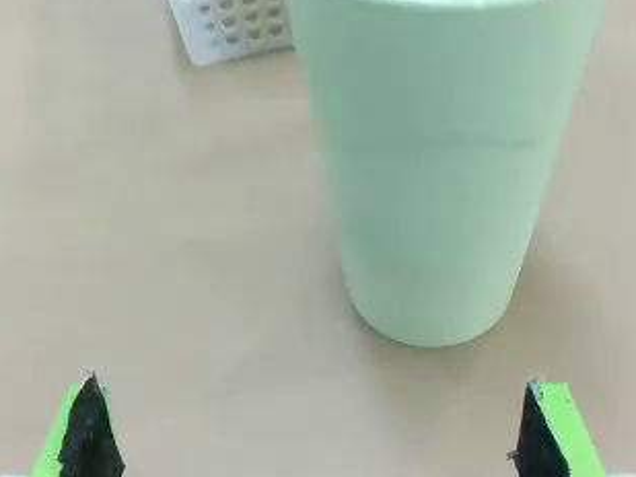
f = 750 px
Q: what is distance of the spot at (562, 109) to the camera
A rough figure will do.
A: 8 inches
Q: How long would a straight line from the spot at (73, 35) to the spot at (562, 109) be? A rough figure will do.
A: 13 inches
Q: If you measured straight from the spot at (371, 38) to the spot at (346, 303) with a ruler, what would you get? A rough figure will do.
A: 6 inches
